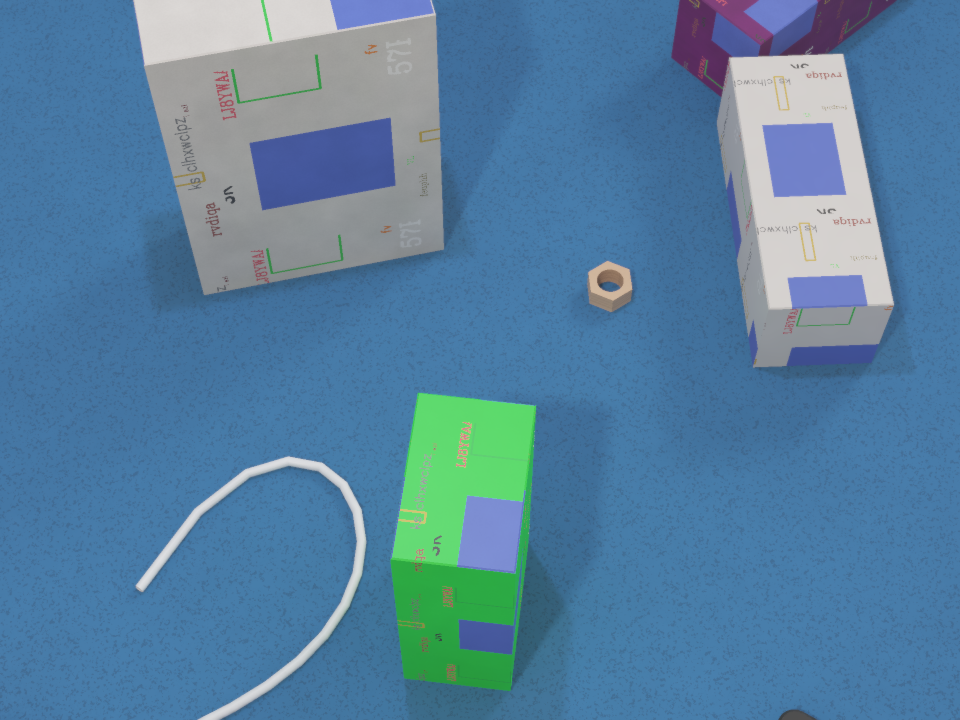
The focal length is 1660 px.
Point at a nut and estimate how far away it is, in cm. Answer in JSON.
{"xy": [609, 275], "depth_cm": 103.9}
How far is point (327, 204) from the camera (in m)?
0.989
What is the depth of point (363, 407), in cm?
99.9
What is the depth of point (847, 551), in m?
0.950
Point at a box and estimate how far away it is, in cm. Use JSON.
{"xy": [463, 539], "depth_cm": 77.9}
